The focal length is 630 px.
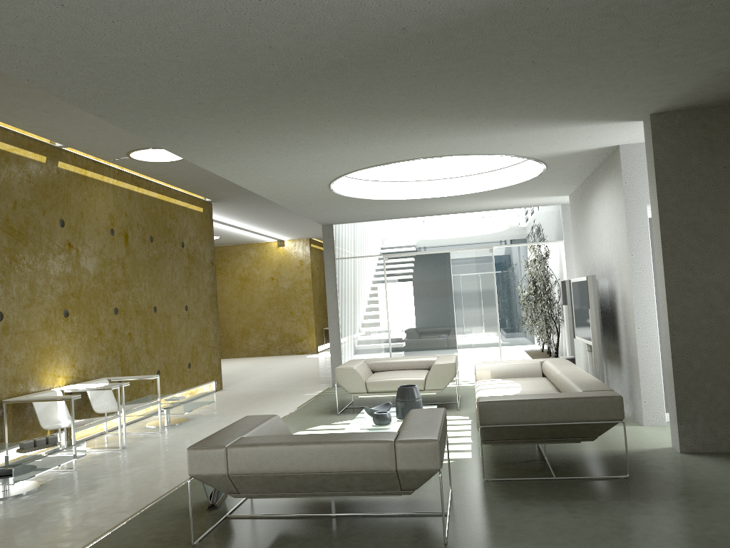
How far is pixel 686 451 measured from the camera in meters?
4.96

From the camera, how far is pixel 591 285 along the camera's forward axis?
6431 millimetres

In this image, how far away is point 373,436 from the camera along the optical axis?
3608 mm

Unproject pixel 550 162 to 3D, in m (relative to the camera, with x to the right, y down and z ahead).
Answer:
(1.98, -1.19, 6.73)

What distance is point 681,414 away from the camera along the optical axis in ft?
16.3

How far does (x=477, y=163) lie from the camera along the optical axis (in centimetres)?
782

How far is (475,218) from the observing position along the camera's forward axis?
1025 centimetres

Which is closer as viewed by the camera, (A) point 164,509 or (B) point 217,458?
(B) point 217,458

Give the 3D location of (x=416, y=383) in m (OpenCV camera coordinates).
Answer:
(0.62, 1.31, 7.56)

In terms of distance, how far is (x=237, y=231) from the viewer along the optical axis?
1551cm

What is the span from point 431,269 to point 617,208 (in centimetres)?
423

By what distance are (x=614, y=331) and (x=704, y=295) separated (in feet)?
6.55

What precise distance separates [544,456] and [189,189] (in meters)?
6.96

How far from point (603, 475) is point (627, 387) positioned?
2260mm

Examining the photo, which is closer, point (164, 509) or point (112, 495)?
point (164, 509)

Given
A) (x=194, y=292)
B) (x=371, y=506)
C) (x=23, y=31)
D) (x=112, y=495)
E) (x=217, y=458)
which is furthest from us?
(x=194, y=292)

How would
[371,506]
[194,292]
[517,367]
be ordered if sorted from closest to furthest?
[371,506], [517,367], [194,292]

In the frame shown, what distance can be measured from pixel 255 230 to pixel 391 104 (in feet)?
38.0

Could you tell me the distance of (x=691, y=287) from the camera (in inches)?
197

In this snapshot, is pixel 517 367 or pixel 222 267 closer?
pixel 517 367

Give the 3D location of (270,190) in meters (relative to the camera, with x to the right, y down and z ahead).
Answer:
(-1.09, -0.96, 7.28)

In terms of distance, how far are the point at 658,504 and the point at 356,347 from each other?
6.92 meters

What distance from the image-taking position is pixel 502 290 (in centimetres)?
1614
